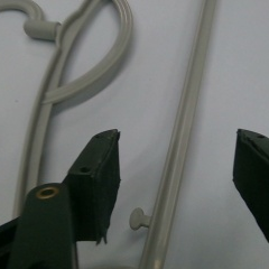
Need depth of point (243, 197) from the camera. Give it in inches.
3.6 inches
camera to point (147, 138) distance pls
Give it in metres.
0.149 metres
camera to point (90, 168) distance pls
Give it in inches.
2.9 inches
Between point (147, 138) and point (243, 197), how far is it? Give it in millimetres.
72 millimetres
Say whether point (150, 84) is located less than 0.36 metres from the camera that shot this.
Yep
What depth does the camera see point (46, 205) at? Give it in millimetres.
64 millimetres
